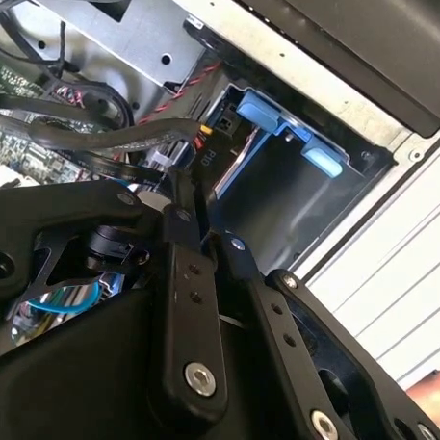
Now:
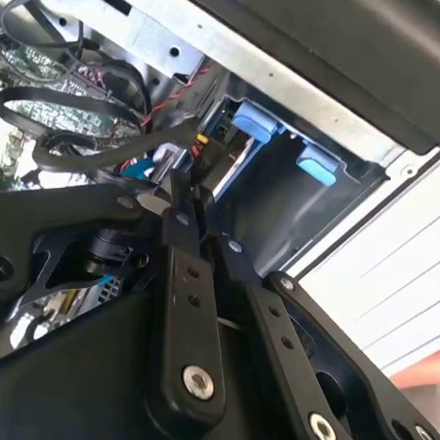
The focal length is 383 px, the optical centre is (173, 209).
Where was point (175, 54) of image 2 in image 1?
[166, 62]
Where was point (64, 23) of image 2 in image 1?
[43, 46]
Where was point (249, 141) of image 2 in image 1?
[251, 136]
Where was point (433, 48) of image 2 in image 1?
[435, 30]
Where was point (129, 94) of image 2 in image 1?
[109, 117]
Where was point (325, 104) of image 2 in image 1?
[335, 86]
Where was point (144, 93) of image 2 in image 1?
[127, 112]
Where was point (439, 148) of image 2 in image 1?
out of view
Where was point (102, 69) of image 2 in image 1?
[82, 90]
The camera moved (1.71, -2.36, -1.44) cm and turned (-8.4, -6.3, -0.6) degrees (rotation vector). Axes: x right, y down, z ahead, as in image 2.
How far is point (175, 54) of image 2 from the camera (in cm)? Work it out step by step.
Match in image 1: (166, 62)
Lens distortion: small
With the camera's turn undone = (166, 62) rotated by (8.4, 6.3, 0.6) degrees = (211, -8)
Parallax in y = -8 − 54 = -62 px
Pixels from centre = -8 − 209 = -217 px
Depth = (focal length × move down − pixels from centre × move ahead) / parallax = (383 × (-2.36) − (-217) × (-1.44)) / (-62) = (-903.88 − 312.48) / (-62) = -1216.36 / (-62) = 19.6 cm
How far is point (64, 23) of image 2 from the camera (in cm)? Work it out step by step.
Match in image 1: (43, 46)
Lens distortion: small
With the camera's turn undone = (43, 46) rotated by (8.4, 6.3, 0.6) degrees = (83, -20)
Parallax in y = -20 − 23 = -43 px
Pixels from centre = -20 − 209 = -229 px
Depth = (focal length × move down − pixels from centre × move ahead) / parallax = (383 × (-2.36) − (-229) × (-1.44)) / (-43) = (-903.88 − 329.76) / (-43) = -1233.64 / (-43) = 28.7 cm
